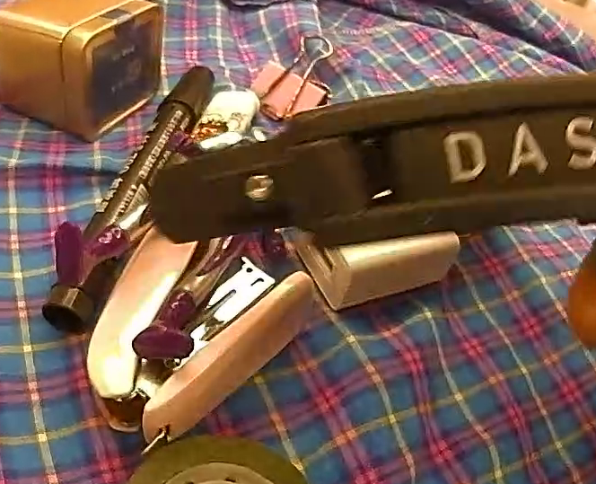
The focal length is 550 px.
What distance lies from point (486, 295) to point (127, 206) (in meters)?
0.123

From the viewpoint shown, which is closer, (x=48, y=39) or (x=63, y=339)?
(x=63, y=339)

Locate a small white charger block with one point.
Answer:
(381, 269)

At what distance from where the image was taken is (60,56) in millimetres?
180

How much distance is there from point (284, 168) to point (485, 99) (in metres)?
0.031

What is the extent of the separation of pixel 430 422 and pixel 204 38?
216 mm

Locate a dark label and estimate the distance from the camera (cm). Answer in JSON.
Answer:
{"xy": [121, 66], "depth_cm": 19.6}

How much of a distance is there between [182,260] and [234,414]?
0.141 ft

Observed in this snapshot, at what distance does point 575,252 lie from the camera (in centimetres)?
22.2

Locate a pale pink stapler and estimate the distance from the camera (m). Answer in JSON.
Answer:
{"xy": [202, 341], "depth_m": 0.126}

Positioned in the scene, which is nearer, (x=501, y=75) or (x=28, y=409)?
(x=28, y=409)

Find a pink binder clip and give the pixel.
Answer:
(292, 81)

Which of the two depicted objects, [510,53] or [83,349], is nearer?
[83,349]

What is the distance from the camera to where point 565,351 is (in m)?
0.178

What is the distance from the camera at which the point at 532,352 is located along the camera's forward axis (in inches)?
6.88

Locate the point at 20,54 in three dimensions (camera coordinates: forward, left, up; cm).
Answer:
(18.2, 10.0, 7.6)

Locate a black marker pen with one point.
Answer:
(139, 189)

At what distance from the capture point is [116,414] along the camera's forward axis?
0.409 feet

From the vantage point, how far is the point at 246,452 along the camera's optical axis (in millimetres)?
126

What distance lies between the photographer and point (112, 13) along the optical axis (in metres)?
0.187

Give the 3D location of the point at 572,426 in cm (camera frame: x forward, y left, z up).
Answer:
(15.8, -9.1, -5.5)

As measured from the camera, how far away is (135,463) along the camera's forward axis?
126 millimetres
